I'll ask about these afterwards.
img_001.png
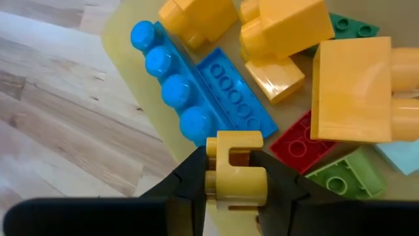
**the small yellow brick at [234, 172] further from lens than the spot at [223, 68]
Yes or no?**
No

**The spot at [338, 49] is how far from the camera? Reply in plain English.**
Along the camera's viewing axis, the spot at [338, 49] is 13.1 centimeters out.

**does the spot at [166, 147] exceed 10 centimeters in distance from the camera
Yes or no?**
Yes

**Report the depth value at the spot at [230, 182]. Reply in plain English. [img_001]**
The spot at [230, 182] has a depth from the camera of 8.0 centimeters.

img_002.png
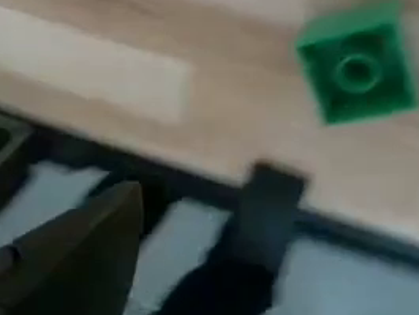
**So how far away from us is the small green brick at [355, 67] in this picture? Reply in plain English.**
The depth of the small green brick at [355, 67] is 16.4 centimeters.

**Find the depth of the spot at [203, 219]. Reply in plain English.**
The distance from the camera to the spot at [203, 219] is 25.1 centimeters.

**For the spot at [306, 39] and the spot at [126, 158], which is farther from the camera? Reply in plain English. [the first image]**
Depth comparison of the spot at [306, 39] and the spot at [126, 158]: the farther is the spot at [126, 158].

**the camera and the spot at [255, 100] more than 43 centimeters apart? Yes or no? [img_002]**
No

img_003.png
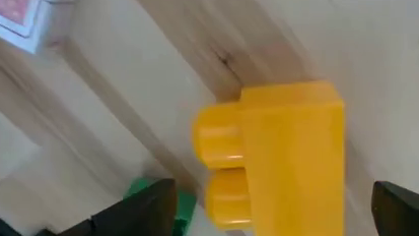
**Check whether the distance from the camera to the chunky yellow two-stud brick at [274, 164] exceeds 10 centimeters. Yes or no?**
Yes

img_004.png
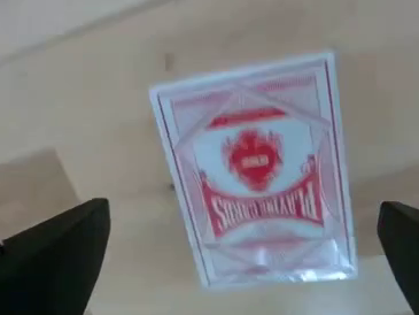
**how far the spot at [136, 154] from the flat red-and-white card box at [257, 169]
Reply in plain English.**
Measured in 3D, the distance from the spot at [136, 154] to the flat red-and-white card box at [257, 169] is 5.5 centimeters.

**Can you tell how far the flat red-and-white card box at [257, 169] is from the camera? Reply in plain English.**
The flat red-and-white card box at [257, 169] is at a depth of 16.1 centimeters.

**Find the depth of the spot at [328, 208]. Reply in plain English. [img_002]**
The distance from the camera to the spot at [328, 208] is 22.7 centimeters.

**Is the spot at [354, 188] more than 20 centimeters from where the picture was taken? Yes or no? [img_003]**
No

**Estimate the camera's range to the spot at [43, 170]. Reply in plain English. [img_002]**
The depth of the spot at [43, 170] is 25.6 centimeters.

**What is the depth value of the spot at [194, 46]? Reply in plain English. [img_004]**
The estimated depth of the spot at [194, 46] from the camera is 14.6 centimeters.

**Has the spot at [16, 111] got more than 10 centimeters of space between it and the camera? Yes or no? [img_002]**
Yes

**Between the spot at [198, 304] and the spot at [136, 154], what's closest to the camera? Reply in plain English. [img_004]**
Between the spot at [198, 304] and the spot at [136, 154], the lens is nearest to the spot at [136, 154].

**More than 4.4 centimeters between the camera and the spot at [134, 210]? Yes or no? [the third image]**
Yes

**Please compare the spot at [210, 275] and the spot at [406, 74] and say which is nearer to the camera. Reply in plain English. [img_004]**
Between the spot at [406, 74] and the spot at [210, 275], the nearer to the camera turns out to be the spot at [406, 74].

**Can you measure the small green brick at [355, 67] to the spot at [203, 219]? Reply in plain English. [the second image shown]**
Between the small green brick at [355, 67] and the spot at [203, 219], the distance is 11.7 centimeters.

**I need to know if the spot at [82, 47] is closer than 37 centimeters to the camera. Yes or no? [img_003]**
Yes

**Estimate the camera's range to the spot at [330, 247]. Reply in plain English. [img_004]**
The spot at [330, 247] sits 17.1 centimeters from the camera.

